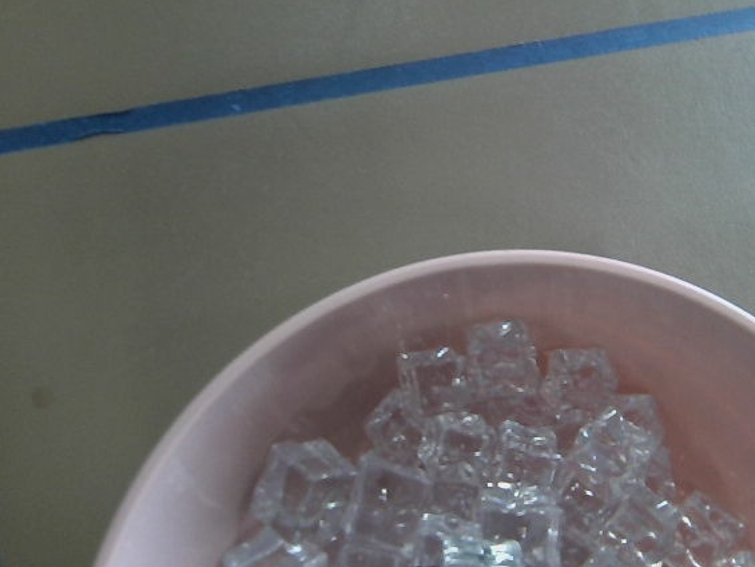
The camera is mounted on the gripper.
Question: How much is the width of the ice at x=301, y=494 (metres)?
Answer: It measures about 0.027 m.

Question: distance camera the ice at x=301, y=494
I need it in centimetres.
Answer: Roughly 19.2 cm.

